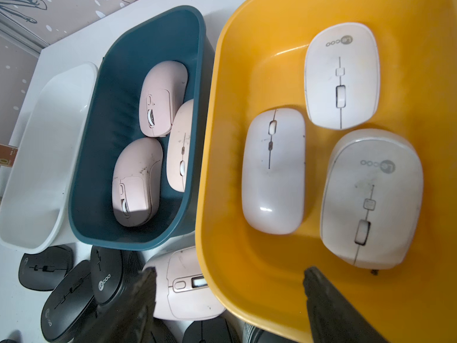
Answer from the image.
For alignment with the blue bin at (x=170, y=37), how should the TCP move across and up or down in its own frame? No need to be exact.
Left 8 centimetres and up 11 centimetres.
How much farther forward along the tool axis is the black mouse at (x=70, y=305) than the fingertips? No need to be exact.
About 8 centimetres.
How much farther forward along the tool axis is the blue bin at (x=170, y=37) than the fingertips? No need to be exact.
About 23 centimetres.
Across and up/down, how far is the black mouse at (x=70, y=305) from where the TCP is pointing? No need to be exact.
Left 19 centimetres and down 16 centimetres.
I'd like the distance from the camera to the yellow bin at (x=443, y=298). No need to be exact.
About 11 centimetres.
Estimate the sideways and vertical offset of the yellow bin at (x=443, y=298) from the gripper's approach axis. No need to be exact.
Right 12 centimetres and down 2 centimetres.
